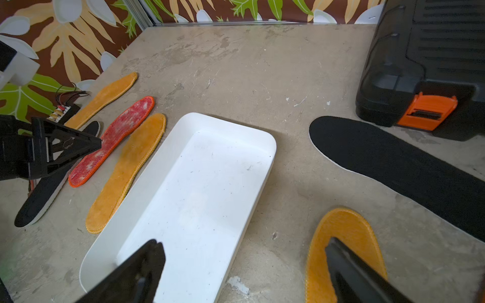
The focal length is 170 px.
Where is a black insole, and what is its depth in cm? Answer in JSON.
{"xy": [354, 143], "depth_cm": 24.7}
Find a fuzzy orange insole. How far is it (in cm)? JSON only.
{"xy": [130, 119], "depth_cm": 40.1}
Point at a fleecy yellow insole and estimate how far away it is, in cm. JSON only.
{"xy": [144, 140], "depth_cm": 35.6}
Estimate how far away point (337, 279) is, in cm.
8.2
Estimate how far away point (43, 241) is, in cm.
31.1
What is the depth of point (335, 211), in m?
0.22
